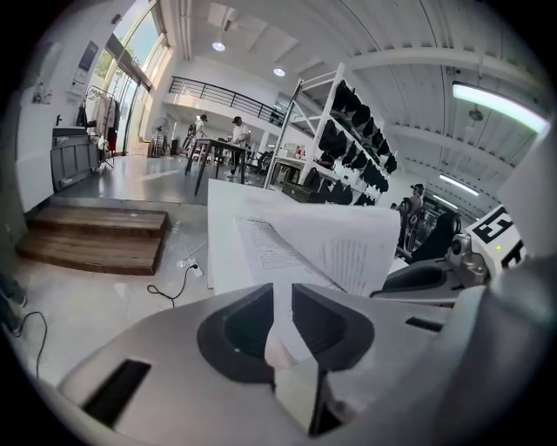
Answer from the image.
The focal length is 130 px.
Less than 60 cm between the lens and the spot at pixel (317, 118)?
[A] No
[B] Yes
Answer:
[A]
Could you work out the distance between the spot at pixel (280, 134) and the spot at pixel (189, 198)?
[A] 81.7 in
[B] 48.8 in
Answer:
[B]
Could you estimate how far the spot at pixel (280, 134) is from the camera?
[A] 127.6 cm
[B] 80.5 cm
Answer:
[A]
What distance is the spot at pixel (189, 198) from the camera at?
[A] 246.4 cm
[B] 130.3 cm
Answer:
[B]
